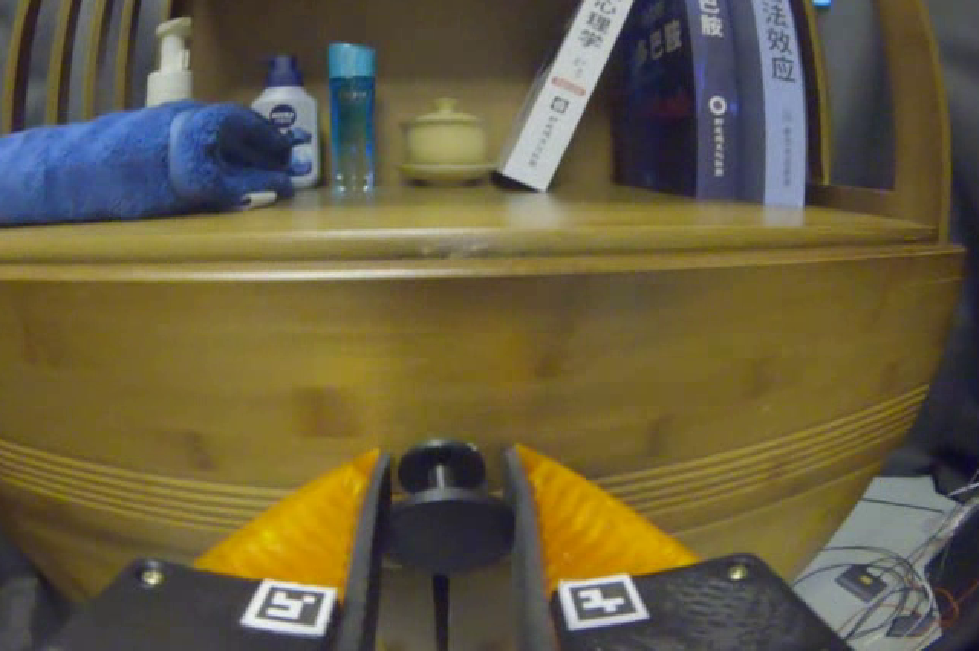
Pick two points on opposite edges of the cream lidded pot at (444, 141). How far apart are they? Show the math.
Actual size: about 6.6 cm
Edge pixels: (404, 142), (487, 142)
Size in the image = 487 - 404 = 83 px
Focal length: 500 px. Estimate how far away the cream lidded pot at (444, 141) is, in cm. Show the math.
Distance from the camera = focal length * actual size / size in the image = 500 * 6.6 / 83 = 39.8 cm
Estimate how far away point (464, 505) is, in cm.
10.8
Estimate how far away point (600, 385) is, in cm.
15.0
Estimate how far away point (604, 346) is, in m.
0.15
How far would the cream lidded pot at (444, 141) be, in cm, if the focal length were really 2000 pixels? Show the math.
Distance from the camera = focal length * actual size / size in the image = 2000 * 6.6 / 83 = 159.0 cm
